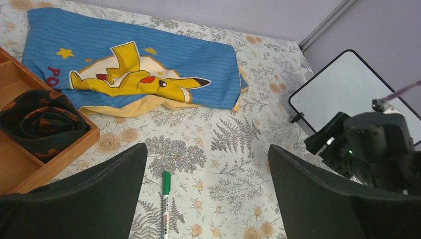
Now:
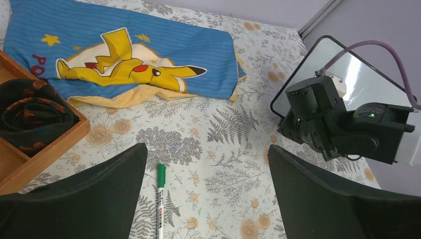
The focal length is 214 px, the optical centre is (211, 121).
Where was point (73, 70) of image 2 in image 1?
[85, 81]
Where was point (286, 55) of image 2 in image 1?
[287, 66]
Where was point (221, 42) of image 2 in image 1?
[224, 54]
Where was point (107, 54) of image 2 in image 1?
[117, 66]
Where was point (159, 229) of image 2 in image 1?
[164, 236]
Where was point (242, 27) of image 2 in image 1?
[244, 40]
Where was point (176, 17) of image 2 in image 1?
[182, 31]
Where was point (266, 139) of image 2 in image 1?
hidden
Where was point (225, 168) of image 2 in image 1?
[228, 176]
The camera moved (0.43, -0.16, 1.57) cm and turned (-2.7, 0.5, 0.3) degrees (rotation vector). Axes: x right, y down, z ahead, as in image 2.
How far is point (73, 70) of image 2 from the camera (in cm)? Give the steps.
Same point in image 1: (85, 81)
Lens distortion: small
Without the rotation = (85, 81) rotated by (2.7, -0.5, -0.3) degrees = (81, 71)
Shift in x = 81 − 73 = 8 px, too small to triangulate
Depth by eye ≈ 36.4 cm
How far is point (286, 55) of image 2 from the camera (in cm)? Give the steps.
Same point in image 1: (287, 66)
Lens distortion: small
Without the rotation = (287, 66) rotated by (2.7, -0.5, -0.3) degrees = (286, 55)
Shift in x = 286 − 286 = 0 px, too small to triangulate
Depth by eye ≈ 73.2 cm
